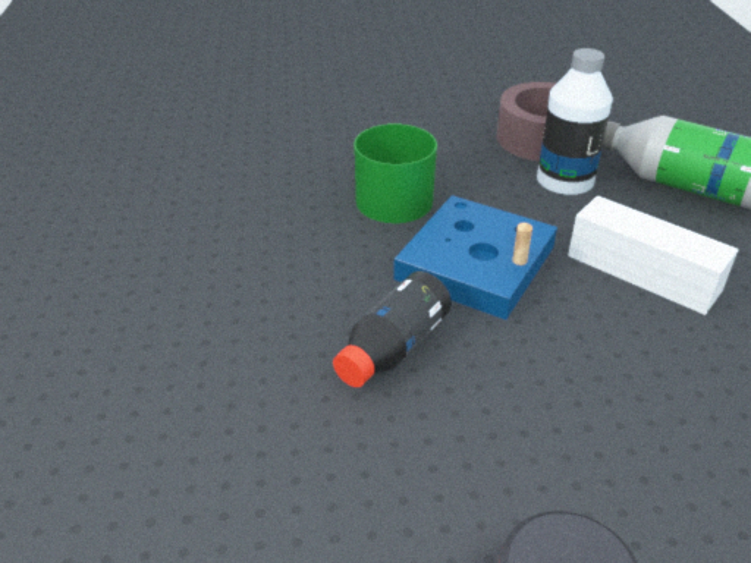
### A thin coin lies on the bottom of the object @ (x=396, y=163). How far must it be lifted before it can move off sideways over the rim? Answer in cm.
6.5

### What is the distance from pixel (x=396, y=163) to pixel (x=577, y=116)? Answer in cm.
19.3

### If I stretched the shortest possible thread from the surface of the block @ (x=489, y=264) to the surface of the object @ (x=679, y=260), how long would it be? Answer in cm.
1.7

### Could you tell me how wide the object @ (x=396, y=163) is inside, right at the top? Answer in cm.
8.0

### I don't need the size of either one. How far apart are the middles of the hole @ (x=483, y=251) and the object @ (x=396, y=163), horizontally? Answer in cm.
14.5

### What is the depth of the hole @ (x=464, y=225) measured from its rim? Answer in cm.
0.9

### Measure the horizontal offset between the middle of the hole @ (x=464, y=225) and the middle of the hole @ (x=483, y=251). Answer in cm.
4.3

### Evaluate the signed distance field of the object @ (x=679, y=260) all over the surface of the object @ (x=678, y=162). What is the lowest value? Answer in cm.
11.3

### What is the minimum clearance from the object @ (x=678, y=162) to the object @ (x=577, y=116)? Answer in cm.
1.4

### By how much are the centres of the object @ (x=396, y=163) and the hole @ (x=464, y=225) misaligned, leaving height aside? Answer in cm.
10.4

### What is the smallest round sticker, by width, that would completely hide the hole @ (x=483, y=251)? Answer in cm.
2.8

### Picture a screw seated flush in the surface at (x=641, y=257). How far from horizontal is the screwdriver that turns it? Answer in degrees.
0

